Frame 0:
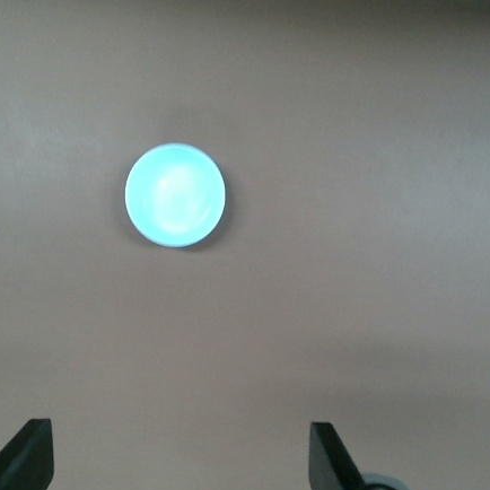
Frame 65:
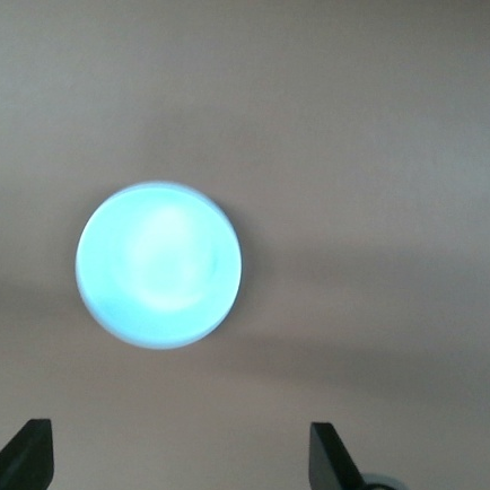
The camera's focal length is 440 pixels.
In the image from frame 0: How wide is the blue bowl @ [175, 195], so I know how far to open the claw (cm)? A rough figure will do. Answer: around 12 cm
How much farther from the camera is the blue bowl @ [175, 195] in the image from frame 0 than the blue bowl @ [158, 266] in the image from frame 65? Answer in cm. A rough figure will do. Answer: 21 cm
